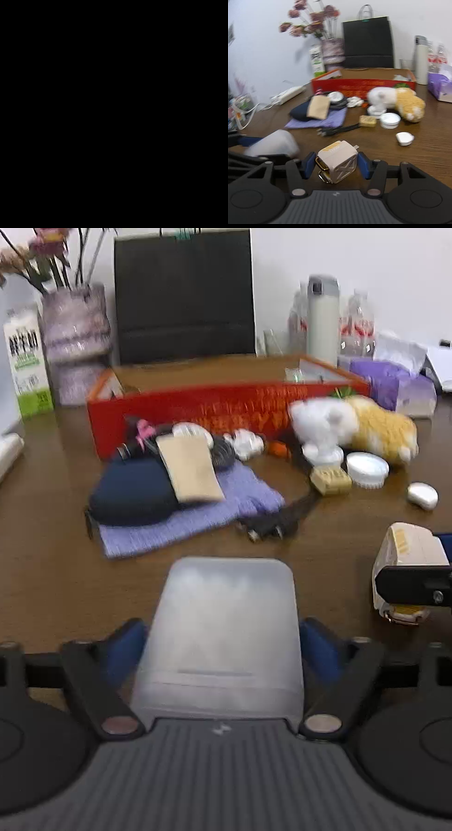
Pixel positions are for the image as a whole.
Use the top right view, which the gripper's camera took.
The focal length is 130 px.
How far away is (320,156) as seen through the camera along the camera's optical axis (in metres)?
0.12

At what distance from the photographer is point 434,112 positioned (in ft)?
0.90

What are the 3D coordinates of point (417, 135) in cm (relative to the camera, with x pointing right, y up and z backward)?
(14.9, -4.1, -21.1)

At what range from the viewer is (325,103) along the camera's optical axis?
31.0 cm

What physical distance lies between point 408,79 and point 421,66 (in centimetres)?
16.3

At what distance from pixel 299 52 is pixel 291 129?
0.78 meters

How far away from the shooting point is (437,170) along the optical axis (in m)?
0.13

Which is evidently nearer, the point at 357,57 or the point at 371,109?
the point at 371,109

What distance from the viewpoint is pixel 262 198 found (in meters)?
0.04

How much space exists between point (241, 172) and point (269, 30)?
49.40 inches

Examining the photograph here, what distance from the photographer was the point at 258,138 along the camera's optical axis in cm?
19.0

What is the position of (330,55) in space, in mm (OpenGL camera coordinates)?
(-49, 305, -646)

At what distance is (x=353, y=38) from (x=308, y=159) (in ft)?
2.06

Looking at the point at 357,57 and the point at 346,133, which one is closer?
the point at 346,133

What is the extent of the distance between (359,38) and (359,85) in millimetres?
359

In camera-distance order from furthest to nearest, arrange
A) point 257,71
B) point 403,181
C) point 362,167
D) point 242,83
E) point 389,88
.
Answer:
point 242,83 → point 257,71 → point 389,88 → point 362,167 → point 403,181

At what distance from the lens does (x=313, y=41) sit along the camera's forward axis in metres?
0.77

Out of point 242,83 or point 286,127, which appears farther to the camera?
point 242,83

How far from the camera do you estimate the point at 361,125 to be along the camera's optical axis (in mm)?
256

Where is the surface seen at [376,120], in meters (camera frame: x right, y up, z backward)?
(0.080, -0.018, -0.275)

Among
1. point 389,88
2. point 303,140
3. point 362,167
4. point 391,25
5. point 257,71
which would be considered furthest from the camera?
point 257,71

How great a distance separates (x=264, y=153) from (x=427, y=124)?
0.32 meters

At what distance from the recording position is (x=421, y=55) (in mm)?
442
